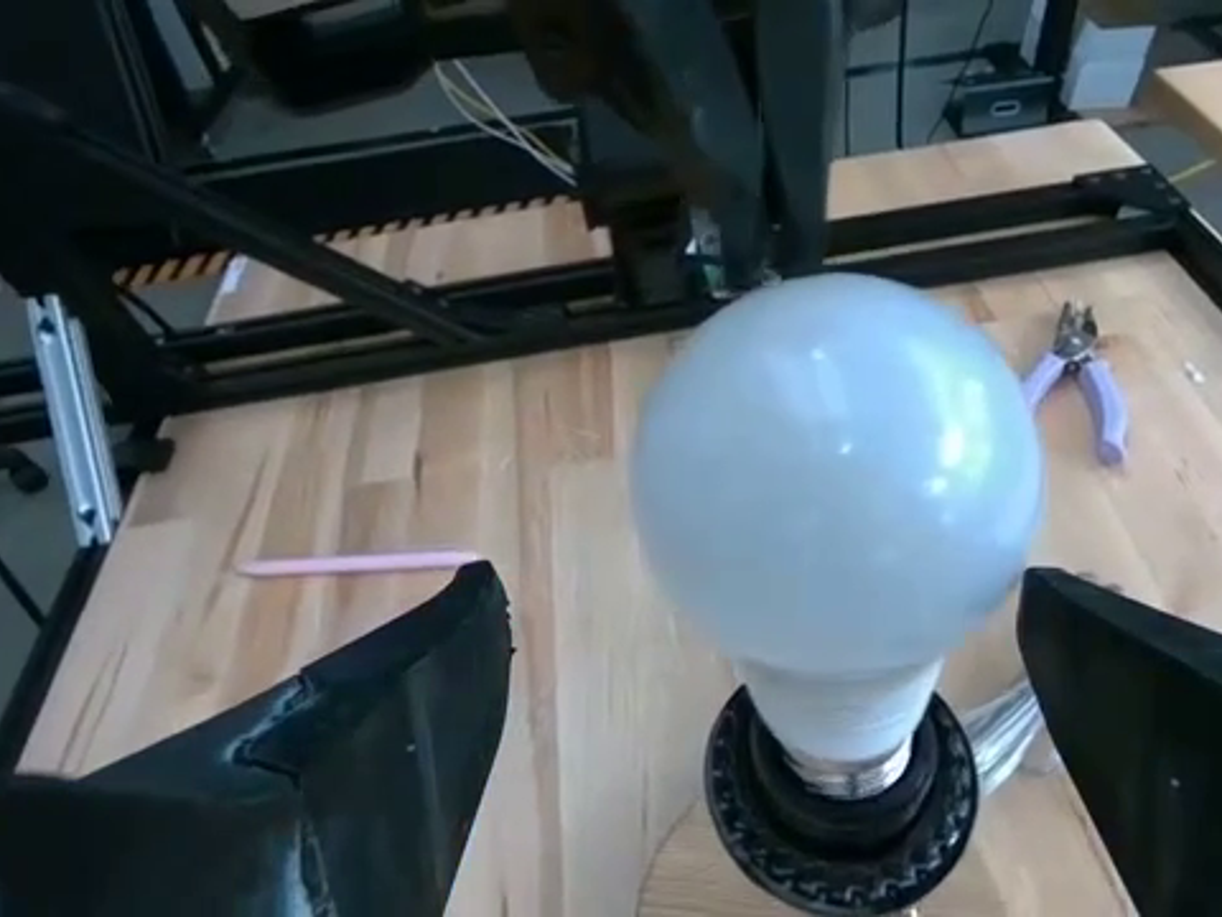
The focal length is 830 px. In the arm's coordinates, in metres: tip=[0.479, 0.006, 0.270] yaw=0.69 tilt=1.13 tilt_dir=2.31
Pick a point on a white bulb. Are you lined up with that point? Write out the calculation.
White bulb: pixel (836, 475)
Going straight down, the gripper lands at: (772, 602)
Gap right in the image ≈ 0.007 m
Gap up in the image ≈ -0.006 m (measured in the arm's xy plane; from this camera angle, the point appears above the landing spot)
Image right, in the arm's axes = (cos(yaw), sin(yaw)) = (cos(0.69), sin(0.69)) = (0.771, 0.637)
Image up, in the arm's axes = (-sin(yaw), cos(yaw)) = (-0.637, 0.771)
Move = gap right × image right + gap up × image up = 0.007 × (0.771, 0.637) + (-0.006) × (-0.637, 0.771) = (0.009, 0.000) m
Goal = tip + move = (0.479, 0.006) + (0.009, 0.000) = (0.488, 0.006) m
Length of the move = √(0.009² + 0.000²) = 0.009 m
Lined up (within 0.02 m)? 0.009 < 0.02, so yes
